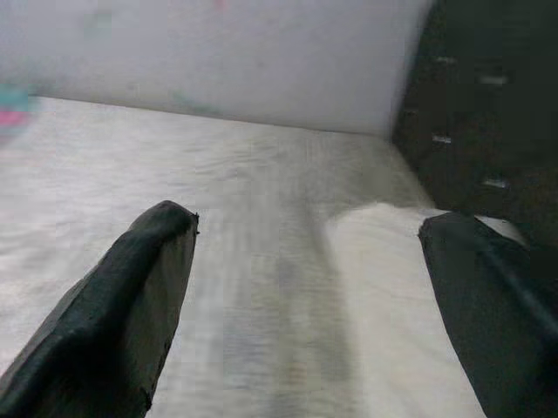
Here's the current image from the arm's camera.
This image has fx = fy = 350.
**Question:** Is the distance from the camera to the spot at pixel (260, 336) smaller than the distance from the camera to the spot at pixel (337, 165)?
**Answer:** yes

**Question:** I'm trying to tell which is farther from the camera, the spot at pixel (47, 156) or the spot at pixel (308, 231).
**Answer:** The spot at pixel (47, 156) is more distant.

**Question:** Roughly how far is the spot at pixel (301, 291) from the spot at pixel (337, 165) in the actual scene? Roughly is fine.
**Answer:** Straight line: 0.52 m.

